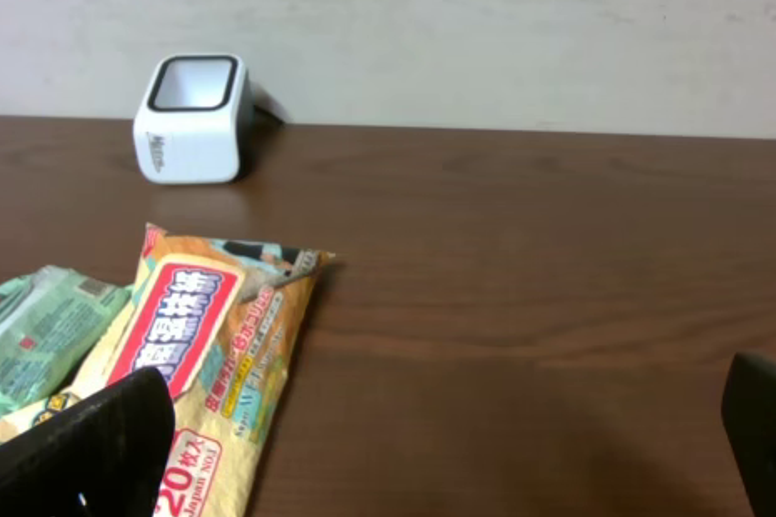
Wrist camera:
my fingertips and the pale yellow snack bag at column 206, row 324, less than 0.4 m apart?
Yes

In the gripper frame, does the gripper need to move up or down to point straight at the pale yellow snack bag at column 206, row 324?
Down

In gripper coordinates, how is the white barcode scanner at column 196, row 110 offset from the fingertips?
Left by 0.212 m, then down by 0.040 m, then forward by 0.390 m

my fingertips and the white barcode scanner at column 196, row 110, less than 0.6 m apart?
Yes

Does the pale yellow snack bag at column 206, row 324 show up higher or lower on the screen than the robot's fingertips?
Higher

